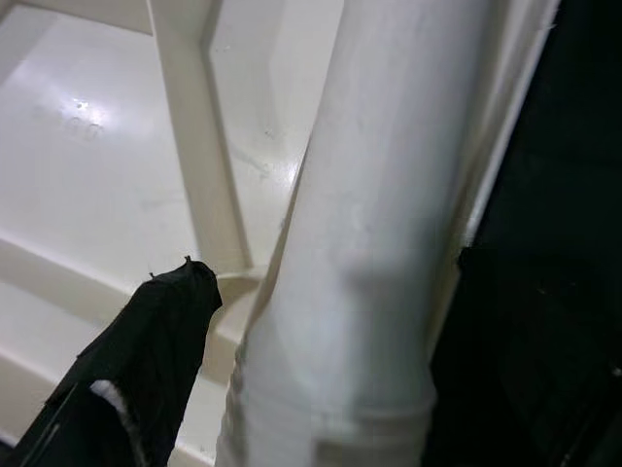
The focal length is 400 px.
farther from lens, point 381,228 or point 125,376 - point 381,228
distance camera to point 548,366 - 0.072 meters
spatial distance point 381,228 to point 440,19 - 0.050 meters
